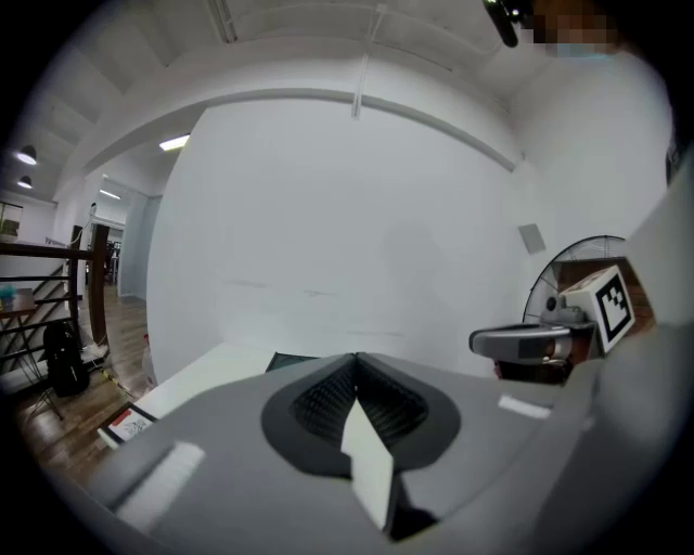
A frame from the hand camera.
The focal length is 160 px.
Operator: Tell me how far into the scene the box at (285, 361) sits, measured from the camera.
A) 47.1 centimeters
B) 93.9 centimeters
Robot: A
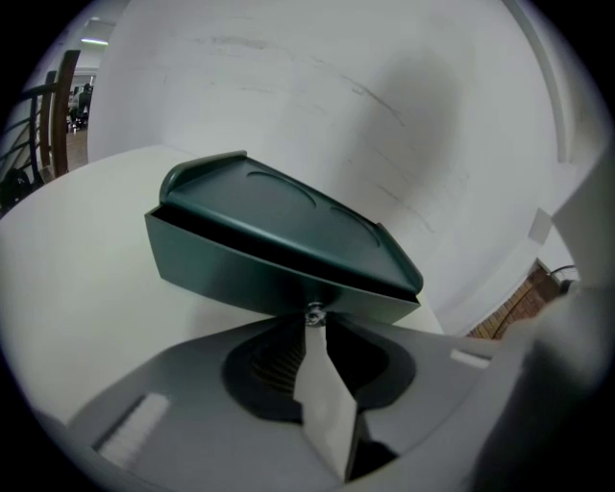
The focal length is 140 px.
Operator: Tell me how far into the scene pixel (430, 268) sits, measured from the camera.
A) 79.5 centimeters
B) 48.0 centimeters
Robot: B
